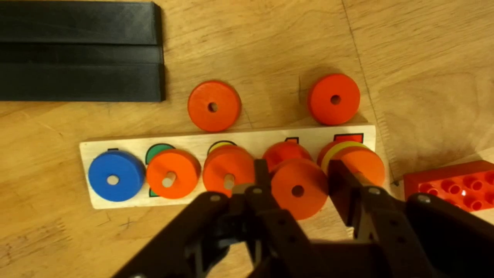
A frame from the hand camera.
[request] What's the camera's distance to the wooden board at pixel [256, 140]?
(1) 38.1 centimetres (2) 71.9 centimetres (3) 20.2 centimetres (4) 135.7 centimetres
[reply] 3
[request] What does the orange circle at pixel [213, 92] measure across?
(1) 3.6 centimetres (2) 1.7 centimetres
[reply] 1
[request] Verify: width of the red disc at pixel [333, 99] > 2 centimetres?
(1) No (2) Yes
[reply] 2
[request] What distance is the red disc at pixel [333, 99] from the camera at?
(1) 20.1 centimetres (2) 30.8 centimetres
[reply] 1
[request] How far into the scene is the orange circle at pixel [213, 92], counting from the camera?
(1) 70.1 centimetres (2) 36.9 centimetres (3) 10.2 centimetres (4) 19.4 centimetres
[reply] 4
